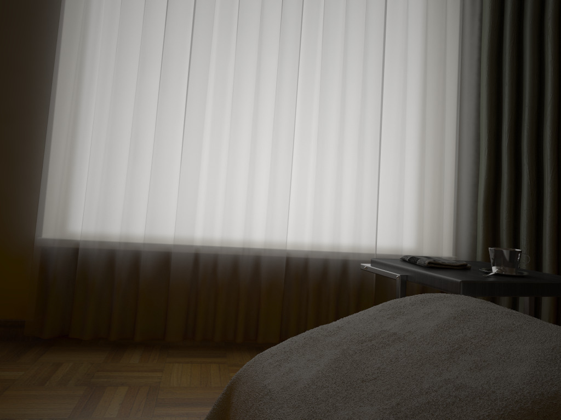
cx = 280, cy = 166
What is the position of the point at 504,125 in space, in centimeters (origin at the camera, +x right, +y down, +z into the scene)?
(112, -21, 242)

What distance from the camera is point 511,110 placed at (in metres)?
2.40

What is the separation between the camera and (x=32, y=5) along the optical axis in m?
2.35

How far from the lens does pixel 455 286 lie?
1.34m

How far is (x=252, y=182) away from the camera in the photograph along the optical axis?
7.69 ft

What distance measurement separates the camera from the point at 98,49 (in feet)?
7.64

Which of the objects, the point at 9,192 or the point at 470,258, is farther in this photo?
the point at 470,258

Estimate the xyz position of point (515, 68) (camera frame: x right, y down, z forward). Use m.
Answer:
(1.18, -0.49, 2.42)

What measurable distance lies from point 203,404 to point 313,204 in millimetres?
1072

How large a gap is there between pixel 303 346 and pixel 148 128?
159 centimetres

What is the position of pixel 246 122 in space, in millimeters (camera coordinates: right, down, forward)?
(-167, -218, 2402)

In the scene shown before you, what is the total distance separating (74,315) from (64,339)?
0.19 m

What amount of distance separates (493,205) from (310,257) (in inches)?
38.1

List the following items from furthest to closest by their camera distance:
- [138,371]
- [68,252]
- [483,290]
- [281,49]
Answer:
1. [281,49]
2. [68,252]
3. [138,371]
4. [483,290]

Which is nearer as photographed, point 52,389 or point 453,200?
point 52,389

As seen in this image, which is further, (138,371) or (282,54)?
(282,54)

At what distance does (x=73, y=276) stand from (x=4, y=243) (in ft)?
1.19

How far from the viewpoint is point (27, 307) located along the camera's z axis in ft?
7.15

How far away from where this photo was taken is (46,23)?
92.7 inches

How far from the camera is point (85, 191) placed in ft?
7.48

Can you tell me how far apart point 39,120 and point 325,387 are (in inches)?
80.6

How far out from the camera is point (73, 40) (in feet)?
7.51

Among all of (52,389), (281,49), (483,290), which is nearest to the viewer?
(483,290)
